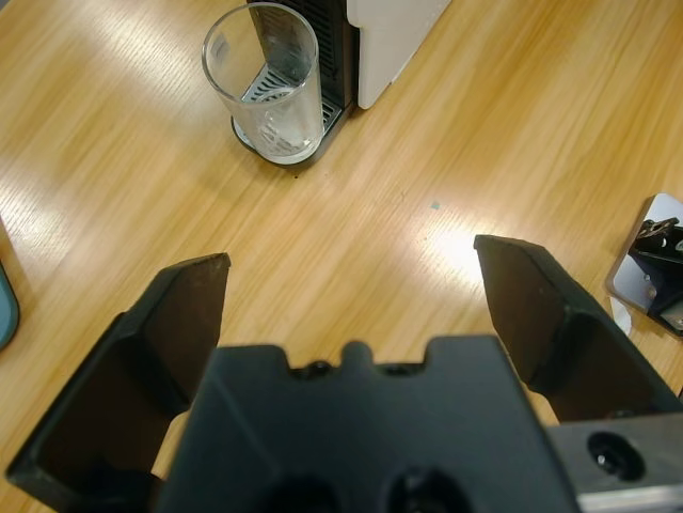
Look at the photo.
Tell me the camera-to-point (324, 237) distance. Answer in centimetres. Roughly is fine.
29 centimetres.
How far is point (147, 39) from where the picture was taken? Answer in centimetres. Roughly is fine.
32 centimetres.
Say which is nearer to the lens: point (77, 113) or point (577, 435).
Point (577, 435).
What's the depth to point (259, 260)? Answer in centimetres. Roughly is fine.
29 centimetres.
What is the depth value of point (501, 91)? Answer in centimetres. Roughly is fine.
31 centimetres.
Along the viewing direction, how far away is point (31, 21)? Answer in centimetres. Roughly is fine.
32 centimetres.
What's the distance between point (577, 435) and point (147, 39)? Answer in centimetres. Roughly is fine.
45 centimetres.
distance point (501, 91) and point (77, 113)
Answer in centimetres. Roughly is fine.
42 centimetres.
